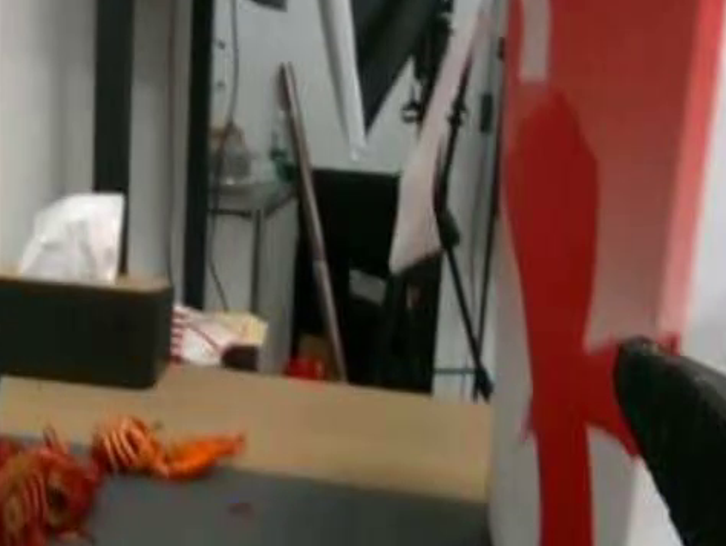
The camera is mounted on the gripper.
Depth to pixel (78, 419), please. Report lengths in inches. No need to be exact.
25 inches
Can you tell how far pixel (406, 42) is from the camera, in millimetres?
1367 millimetres
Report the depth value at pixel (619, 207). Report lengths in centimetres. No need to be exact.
26 centimetres
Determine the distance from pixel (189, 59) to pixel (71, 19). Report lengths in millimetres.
366 millimetres
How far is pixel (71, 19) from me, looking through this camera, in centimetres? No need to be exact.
96 centimetres
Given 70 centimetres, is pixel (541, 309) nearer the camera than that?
yes
